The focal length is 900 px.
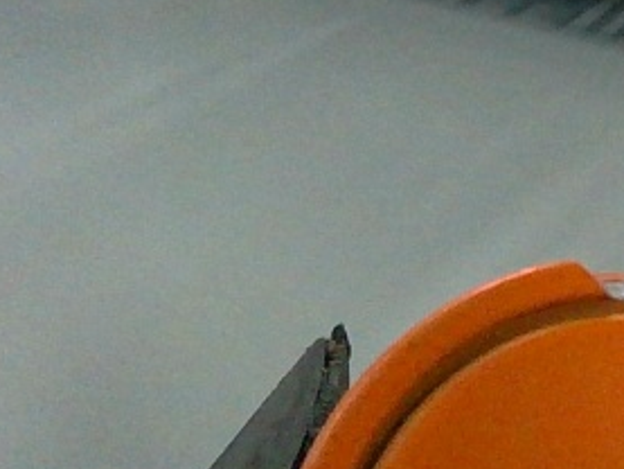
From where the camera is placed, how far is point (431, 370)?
7.2 centimetres

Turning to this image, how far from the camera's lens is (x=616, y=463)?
0.228 feet

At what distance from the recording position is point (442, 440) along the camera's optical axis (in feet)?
0.236

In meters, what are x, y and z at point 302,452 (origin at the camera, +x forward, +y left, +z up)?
(0.073, 0.000, -0.017)

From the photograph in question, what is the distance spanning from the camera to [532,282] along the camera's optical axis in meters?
0.071

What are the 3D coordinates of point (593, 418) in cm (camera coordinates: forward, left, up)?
(7.0, -2.2, -1.4)

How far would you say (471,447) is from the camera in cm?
7.2

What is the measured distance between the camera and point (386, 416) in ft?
0.221

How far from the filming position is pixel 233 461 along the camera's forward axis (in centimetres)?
7.6

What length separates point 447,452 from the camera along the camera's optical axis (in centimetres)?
7.2

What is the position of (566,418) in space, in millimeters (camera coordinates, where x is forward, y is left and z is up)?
(70, -20, -14)

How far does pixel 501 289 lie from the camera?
71 mm
